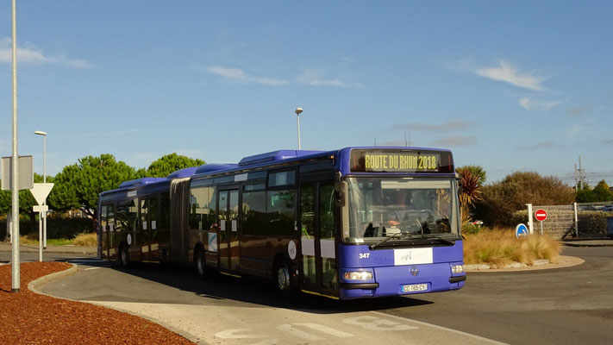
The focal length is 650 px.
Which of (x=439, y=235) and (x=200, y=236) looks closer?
(x=439, y=235)

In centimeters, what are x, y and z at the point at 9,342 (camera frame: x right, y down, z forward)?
(-381, 218, 829)

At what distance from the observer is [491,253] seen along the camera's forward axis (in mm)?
19766

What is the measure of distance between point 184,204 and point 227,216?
12.2 feet

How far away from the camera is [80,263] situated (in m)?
27.8

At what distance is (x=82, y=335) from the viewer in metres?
8.77

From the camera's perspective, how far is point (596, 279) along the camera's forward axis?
16.2 m

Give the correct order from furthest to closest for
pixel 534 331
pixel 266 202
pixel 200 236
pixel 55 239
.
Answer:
pixel 55 239
pixel 200 236
pixel 266 202
pixel 534 331

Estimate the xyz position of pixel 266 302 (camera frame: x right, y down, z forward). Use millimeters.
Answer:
(-818, 2675, 13344)

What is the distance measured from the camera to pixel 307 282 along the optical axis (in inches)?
487

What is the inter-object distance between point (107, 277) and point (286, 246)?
30.9 feet

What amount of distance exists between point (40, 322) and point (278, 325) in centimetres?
367

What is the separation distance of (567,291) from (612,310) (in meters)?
2.78

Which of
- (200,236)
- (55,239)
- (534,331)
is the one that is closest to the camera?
(534,331)

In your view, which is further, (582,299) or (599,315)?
(582,299)

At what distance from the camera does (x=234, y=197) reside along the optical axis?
1608cm

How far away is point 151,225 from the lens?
22.2 metres

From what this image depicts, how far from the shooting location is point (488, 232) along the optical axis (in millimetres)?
23609

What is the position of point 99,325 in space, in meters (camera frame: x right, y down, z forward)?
(-3.04, 2.25, 9.50)

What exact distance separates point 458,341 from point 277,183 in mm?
6170

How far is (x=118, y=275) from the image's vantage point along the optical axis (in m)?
20.9

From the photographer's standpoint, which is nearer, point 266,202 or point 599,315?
point 599,315

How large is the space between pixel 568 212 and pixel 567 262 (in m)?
18.0
